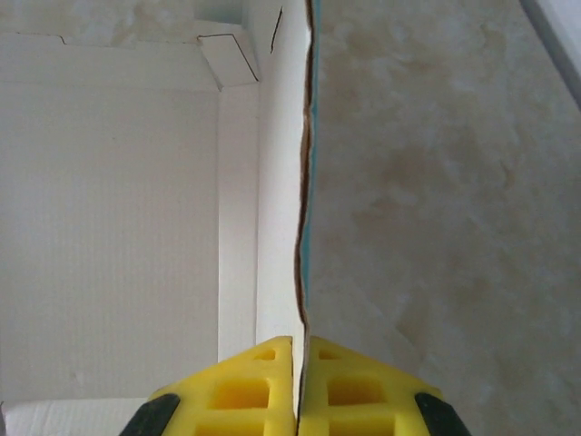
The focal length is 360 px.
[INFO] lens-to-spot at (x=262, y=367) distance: 7.4 centimeters
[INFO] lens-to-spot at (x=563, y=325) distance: 28.1 centimeters
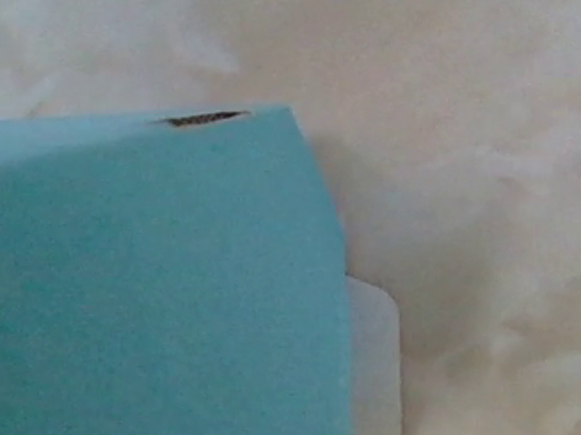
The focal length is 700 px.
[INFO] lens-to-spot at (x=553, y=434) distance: 11.9 centimeters
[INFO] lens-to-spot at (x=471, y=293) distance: 12.8 centimeters
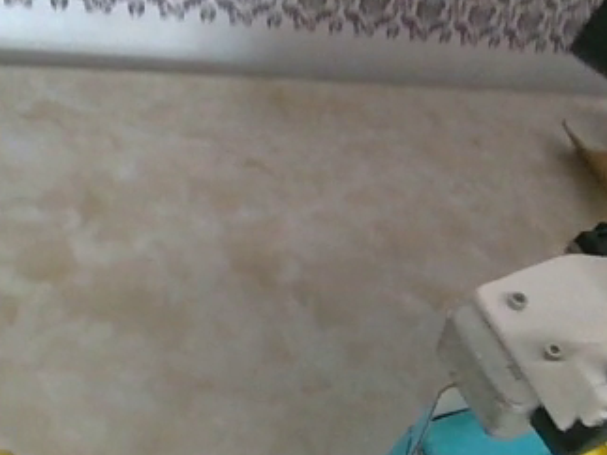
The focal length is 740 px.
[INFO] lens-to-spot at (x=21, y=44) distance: 59.0 centimeters
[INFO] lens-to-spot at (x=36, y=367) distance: 40.0 centimeters
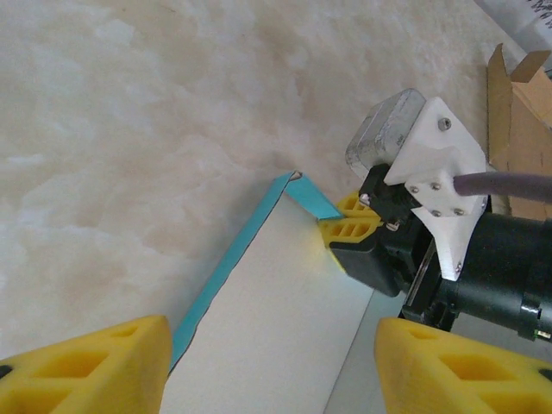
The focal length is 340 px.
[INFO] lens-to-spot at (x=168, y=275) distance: 18.9 centimeters
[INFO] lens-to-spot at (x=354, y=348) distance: 26.5 centimeters
